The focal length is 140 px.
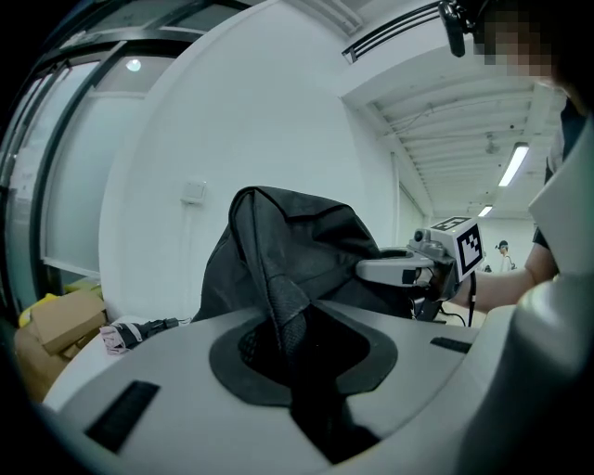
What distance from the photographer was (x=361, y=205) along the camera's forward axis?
111.0cm

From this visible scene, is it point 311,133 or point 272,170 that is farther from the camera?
point 311,133

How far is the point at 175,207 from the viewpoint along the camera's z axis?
43.1 centimetres

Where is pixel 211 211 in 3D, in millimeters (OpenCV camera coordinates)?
(-356, -102, 515)

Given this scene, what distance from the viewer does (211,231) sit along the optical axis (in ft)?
1.699

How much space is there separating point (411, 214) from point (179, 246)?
149.29 inches

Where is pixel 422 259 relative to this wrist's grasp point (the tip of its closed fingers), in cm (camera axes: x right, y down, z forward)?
(16.4, -2.2, 4.5)

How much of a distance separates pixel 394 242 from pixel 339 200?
117.0 cm

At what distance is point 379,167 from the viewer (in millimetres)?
1325

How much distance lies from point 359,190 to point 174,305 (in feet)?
4.529

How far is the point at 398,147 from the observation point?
1544 mm

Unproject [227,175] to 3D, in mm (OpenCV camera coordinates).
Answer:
(-305, -266, 543)

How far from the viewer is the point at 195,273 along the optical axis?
0.479 metres

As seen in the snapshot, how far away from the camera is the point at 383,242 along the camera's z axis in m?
1.416

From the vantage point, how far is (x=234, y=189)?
0.564 metres

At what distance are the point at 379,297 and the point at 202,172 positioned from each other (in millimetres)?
686

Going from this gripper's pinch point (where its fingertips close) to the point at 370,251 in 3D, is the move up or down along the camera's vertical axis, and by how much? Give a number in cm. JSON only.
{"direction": "up", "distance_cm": 3.4}

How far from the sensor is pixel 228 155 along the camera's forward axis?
21.07 inches

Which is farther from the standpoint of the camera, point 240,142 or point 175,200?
point 240,142

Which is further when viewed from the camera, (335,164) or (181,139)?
(335,164)

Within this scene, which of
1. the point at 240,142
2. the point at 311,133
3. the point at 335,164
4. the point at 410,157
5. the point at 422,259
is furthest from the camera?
the point at 410,157

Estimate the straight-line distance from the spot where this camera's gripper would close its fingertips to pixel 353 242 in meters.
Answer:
0.095

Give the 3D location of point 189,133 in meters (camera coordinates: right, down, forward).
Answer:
(-0.460, -0.442, 0.423)

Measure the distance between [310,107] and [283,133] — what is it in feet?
1.216

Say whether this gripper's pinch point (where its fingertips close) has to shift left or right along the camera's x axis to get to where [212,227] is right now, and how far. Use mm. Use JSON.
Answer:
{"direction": "left", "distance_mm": 360}

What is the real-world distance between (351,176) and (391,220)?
3.074 feet

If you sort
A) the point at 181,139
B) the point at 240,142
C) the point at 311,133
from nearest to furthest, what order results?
the point at 181,139, the point at 240,142, the point at 311,133
